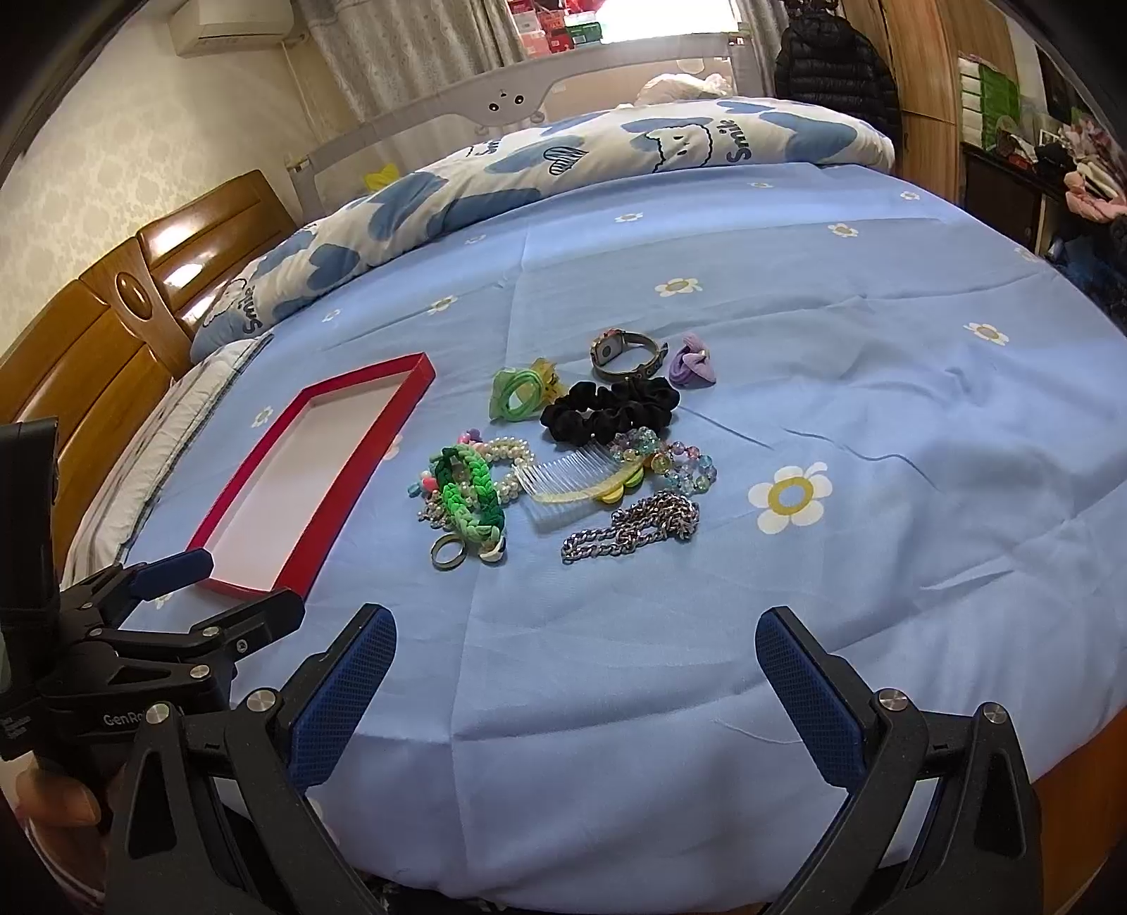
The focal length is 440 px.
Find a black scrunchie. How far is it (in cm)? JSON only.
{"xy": [627, 405], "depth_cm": 27.7}
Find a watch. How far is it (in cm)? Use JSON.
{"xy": [612, 341], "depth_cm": 35.8}
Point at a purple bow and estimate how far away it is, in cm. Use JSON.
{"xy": [690, 363], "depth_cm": 29.8}
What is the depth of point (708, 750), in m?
0.143
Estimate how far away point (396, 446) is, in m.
0.357
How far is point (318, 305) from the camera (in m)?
0.829
